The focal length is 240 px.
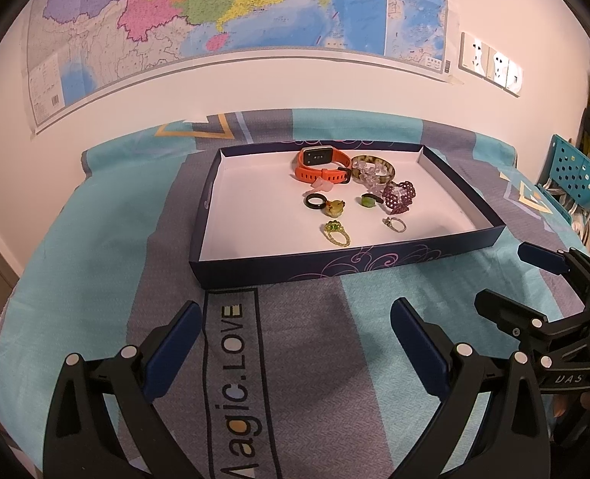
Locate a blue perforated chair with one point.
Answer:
[572, 176]

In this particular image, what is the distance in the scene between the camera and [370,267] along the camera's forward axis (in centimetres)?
17.4

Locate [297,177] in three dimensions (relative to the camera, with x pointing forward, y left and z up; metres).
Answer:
(0.261, -0.003, 0.071)

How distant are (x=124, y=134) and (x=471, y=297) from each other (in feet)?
1.862

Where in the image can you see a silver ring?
[395, 224]

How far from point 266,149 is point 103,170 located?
34.5 centimetres

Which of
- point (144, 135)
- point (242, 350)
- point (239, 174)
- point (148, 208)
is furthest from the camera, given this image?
point (144, 135)

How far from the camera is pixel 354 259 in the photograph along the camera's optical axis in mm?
162

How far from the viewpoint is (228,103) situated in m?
0.335

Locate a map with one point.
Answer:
(216, 23)

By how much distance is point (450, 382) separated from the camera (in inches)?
2.07

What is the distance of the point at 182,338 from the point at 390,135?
437 mm

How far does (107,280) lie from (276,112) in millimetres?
340

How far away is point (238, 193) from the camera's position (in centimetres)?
24.7

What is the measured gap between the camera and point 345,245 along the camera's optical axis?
195mm

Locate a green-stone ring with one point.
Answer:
(336, 233)

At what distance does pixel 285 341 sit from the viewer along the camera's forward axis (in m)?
0.140

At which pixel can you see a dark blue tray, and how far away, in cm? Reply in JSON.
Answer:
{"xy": [270, 273], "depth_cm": 16.0}

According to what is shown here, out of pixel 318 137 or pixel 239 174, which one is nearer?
pixel 239 174

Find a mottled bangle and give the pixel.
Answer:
[374, 167]

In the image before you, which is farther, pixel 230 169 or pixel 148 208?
pixel 230 169

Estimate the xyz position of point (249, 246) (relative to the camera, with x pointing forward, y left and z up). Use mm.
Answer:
(193, 38, -6)

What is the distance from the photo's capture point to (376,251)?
0.159 metres
